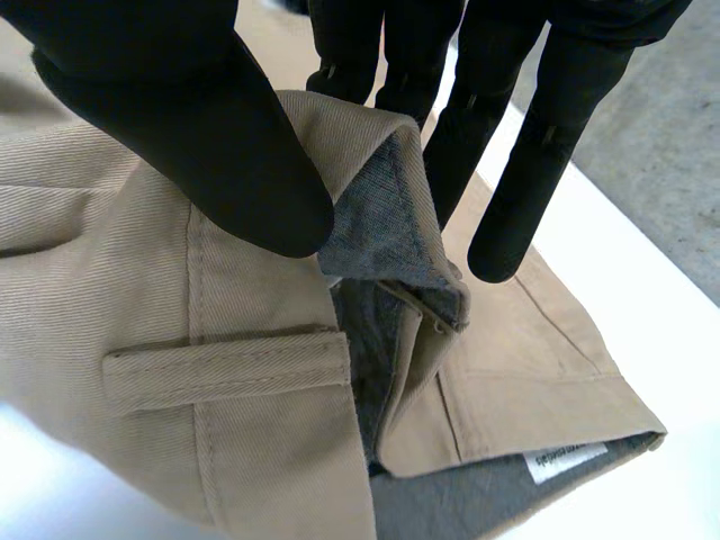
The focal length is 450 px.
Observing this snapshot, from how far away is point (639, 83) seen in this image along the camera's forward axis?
1.906 ft

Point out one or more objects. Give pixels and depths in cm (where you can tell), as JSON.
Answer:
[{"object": "waistband", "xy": [383, 214]}, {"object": "white label", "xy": [568, 459], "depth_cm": 24.3}]

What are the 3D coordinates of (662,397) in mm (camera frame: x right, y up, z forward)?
(238, -102, 341)

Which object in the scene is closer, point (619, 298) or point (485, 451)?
point (485, 451)

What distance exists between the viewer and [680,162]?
56.3 cm

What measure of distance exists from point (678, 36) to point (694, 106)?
89mm

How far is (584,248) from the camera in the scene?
0.47 metres

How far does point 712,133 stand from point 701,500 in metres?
0.46

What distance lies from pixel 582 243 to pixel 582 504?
30.9cm

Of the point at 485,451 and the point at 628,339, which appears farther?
the point at 628,339

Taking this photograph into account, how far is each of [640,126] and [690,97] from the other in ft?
0.19

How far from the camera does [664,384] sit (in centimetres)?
35.8

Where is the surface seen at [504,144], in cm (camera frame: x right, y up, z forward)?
(18.7, 15.4, 55.8)

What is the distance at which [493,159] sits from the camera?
505 mm

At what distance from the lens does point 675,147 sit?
564mm

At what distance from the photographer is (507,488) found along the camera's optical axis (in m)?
0.22

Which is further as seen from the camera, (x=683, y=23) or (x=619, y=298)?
(x=683, y=23)

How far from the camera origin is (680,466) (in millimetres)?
293
